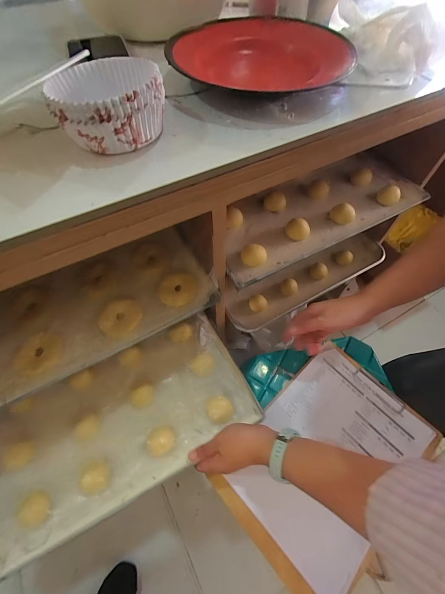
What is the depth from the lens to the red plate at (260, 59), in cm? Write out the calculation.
Edges: (164, 54), (356, 54)
Physical span across the view ≈ 24.2 cm
Apparent span = 356 − 164 = 192 px
Focal length ≈ 270 px
Distance from the camera = focal length × physical span ÷ apparent span = 270 × 24.2 ÷ 192 = 34.0 cm
